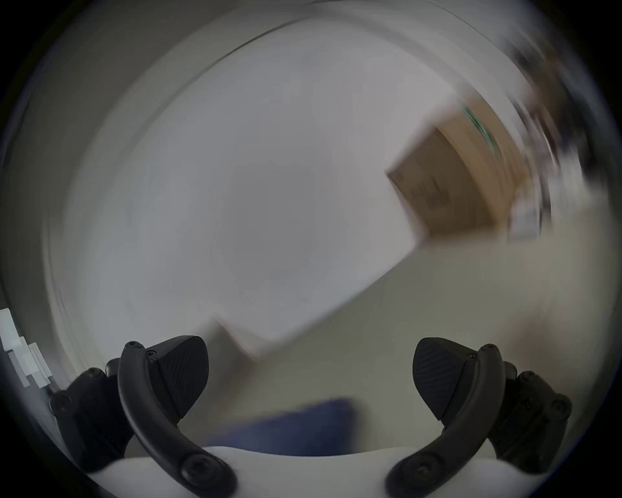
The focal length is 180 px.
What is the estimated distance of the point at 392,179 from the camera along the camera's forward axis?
1077 millimetres

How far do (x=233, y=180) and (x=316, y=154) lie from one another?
598 millimetres

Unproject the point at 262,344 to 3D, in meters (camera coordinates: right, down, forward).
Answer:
(-0.365, 0.702, 1.224)

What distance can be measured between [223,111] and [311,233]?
49.98 inches

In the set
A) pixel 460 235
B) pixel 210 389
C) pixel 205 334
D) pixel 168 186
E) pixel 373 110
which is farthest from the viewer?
pixel 168 186

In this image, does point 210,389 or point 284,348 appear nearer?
point 210,389

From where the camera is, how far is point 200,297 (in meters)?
1.25

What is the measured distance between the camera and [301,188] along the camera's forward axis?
3.710 feet

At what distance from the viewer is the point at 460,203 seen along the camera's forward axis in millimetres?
658

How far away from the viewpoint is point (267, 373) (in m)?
0.76

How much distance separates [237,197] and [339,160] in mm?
723

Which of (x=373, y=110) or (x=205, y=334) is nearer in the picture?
(x=205, y=334)

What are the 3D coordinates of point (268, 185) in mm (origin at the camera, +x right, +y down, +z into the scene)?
(-283, -426, 1145)

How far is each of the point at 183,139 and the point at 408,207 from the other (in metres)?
1.91

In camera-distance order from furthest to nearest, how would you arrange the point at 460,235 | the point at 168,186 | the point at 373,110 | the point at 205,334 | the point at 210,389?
the point at 168,186, the point at 373,110, the point at 205,334, the point at 460,235, the point at 210,389

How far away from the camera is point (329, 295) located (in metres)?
1.17

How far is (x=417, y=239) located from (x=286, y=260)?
34.53 inches

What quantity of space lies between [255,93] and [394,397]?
1914 millimetres

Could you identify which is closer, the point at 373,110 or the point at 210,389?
the point at 210,389

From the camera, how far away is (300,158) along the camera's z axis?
1.11 meters

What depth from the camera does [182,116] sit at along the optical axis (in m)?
1.16

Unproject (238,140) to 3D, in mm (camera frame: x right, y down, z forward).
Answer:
(-537, -807, 1137)

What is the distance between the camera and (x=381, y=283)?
3.372ft
